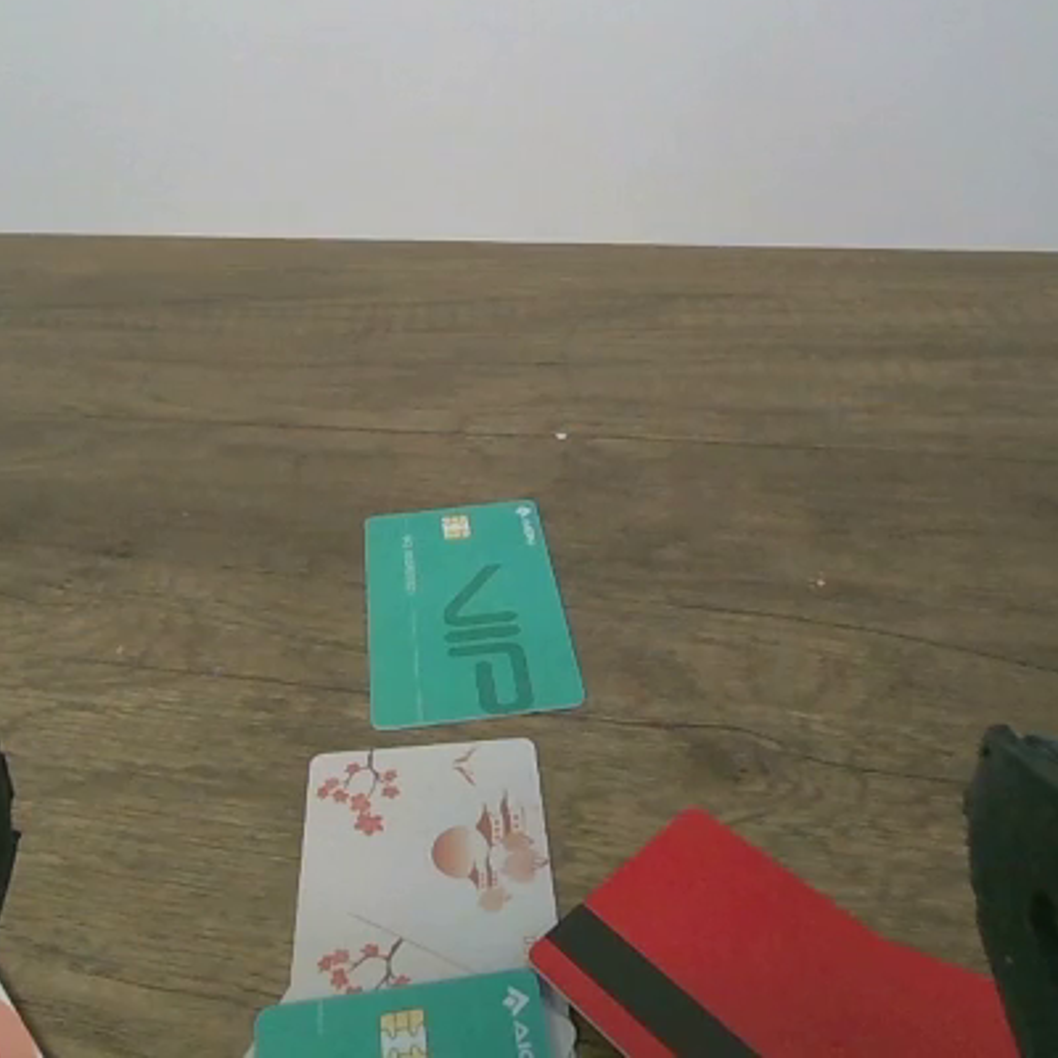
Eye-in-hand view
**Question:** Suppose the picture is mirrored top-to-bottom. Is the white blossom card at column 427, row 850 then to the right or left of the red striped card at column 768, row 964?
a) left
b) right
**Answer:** a) left

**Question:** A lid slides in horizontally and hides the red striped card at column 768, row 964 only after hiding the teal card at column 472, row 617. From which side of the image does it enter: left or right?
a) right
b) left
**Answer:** b) left

